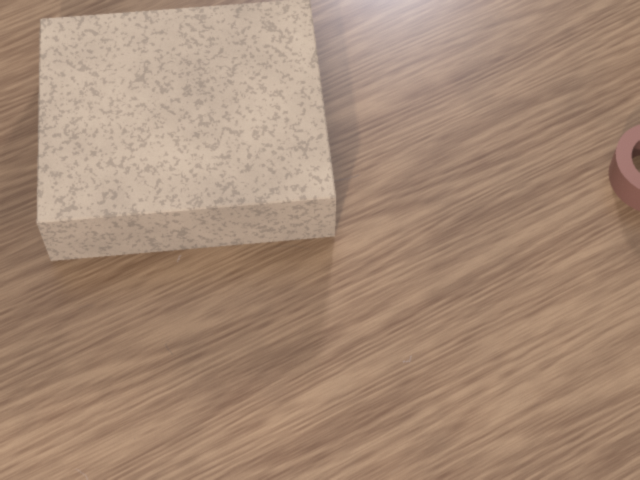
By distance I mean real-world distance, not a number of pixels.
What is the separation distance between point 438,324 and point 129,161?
7.27 inches

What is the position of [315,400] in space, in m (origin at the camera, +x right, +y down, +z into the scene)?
(-0.002, 0.082, 0.618)

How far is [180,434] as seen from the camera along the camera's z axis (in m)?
0.61

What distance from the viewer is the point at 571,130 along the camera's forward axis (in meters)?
0.70

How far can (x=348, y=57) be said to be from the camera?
2.396ft

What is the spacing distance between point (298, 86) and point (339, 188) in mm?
62

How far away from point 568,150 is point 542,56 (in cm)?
6.9

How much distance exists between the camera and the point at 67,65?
2.210ft

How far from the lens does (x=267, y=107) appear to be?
660mm

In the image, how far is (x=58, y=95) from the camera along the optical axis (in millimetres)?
663

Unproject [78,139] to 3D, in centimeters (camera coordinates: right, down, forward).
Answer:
(-12.9, -5.4, 64.8)

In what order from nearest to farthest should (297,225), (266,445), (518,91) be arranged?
1. (266,445)
2. (297,225)
3. (518,91)

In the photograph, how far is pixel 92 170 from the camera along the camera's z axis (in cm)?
63.8

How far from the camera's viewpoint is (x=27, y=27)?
2.429 ft

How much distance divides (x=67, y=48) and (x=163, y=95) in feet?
0.21

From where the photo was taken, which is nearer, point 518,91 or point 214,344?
point 214,344

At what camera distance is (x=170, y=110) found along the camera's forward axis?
2.161 ft

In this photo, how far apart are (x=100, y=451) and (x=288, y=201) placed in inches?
6.23

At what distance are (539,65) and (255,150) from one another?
194 millimetres

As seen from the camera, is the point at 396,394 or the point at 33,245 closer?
the point at 396,394

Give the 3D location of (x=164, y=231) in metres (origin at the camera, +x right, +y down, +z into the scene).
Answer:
(-0.082, -0.005, 0.643)

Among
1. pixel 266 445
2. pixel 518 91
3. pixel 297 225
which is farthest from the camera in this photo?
pixel 518 91
